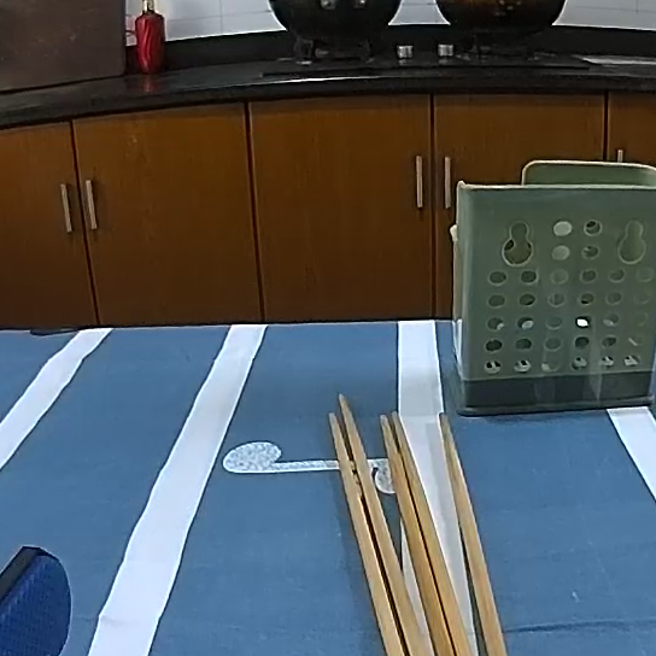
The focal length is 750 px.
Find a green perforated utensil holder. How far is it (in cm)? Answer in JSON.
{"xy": [563, 296], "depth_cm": 42.4}
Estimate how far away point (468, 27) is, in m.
1.65
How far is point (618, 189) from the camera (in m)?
0.39
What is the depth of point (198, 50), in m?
1.90
